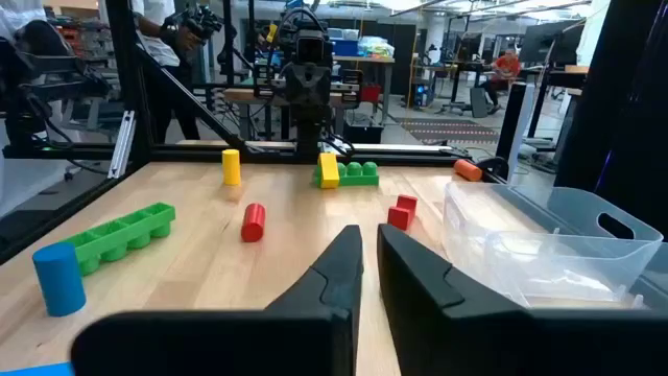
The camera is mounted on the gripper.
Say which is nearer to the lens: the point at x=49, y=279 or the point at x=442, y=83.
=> point at x=49, y=279
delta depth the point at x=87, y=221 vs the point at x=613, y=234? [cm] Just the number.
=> 7.5
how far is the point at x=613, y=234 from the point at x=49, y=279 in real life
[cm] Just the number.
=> 59.2
